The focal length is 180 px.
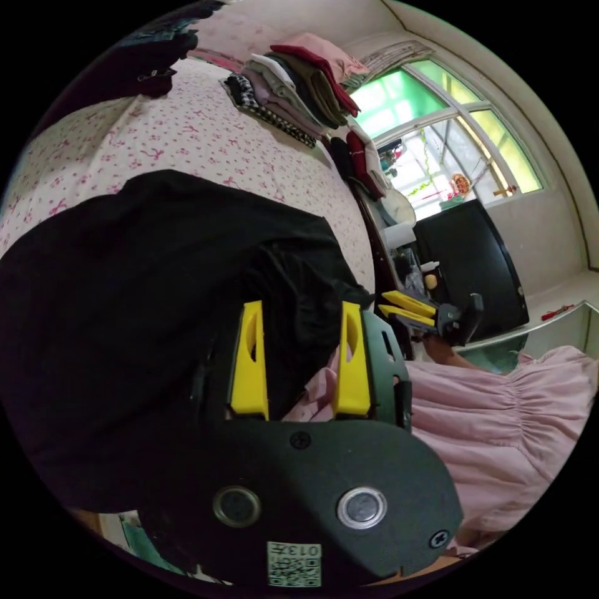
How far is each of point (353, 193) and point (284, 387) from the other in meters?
1.017

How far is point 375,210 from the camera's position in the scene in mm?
976

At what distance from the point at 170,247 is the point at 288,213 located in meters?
0.244

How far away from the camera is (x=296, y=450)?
4.3cm

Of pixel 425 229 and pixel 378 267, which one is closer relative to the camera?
pixel 378 267

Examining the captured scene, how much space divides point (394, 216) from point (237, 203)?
1.260 meters

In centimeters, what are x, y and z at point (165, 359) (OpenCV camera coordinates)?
(-13.3, 5.4, 13.7)

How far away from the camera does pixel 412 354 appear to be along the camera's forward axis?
2.954ft

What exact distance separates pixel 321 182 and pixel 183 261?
600mm

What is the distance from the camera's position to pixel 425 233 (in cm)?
115.1

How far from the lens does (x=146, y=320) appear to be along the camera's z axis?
0.130m

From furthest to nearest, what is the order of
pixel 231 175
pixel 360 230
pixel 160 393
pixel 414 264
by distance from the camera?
pixel 414 264, pixel 360 230, pixel 231 175, pixel 160 393

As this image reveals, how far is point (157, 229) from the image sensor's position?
14.6 centimetres

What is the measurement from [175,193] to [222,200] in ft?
0.242

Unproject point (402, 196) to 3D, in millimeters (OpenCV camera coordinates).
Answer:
(825, -881, 1137)

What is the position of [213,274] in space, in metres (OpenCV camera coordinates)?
(-0.105, -0.037, 0.195)

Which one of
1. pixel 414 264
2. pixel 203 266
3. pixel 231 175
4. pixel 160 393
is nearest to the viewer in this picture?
pixel 160 393

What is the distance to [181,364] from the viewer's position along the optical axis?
0.484 feet

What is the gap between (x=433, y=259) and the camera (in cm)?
110.6

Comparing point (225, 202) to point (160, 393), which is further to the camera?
point (225, 202)

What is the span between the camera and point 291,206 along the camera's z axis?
0.367 m

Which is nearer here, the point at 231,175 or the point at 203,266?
the point at 203,266

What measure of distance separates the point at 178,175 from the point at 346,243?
19.75 inches
